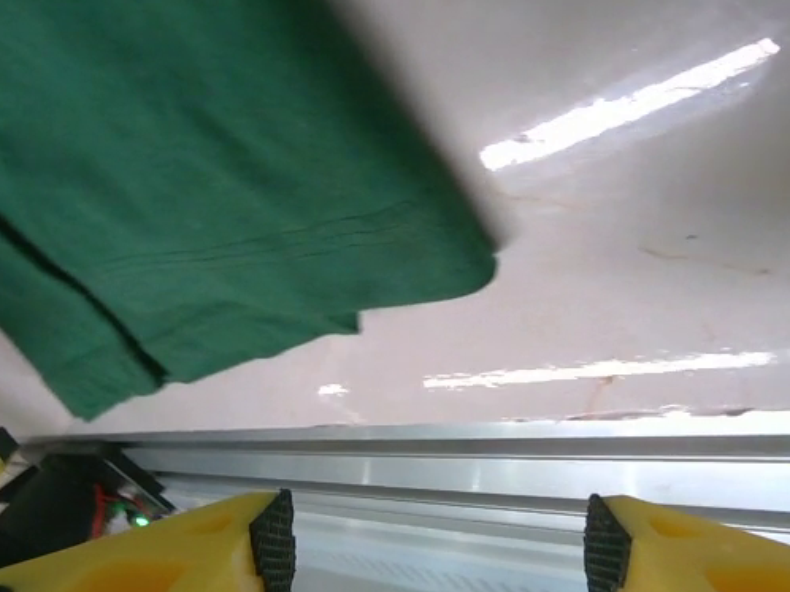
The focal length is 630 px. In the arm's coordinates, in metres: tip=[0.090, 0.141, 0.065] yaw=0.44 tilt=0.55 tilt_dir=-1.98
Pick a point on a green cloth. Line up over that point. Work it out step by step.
Green cloth: pixel (178, 178)
Going straight down, the gripper lands at: (553, 283)
Gap right in the picture ≈ -0.092 m
Gap up in the picture ≈ 0.002 m
Picture right, in the arm's axes = (cos(yaw), sin(yaw)) = (cos(0.44), sin(0.44)) = (0.905, 0.426)
Picture up, in the arm's axes = (-sin(yaw), cos(yaw)) = (-0.426, 0.905)
Move = gap right × picture right + gap up × picture up = -0.092 × (0.905, 0.426) + 0.002 × (-0.426, 0.905) = (-0.084, -0.037) m
Goal = tip + move = (0.090, 0.141) + (-0.084, -0.037) = (0.006, 0.104) m
Length of the move = √((-0.084)² + (-0.037)²) = 0.092 m
Already lined up (within 0.02 m)? 0.092 ≥ 0.02, so no
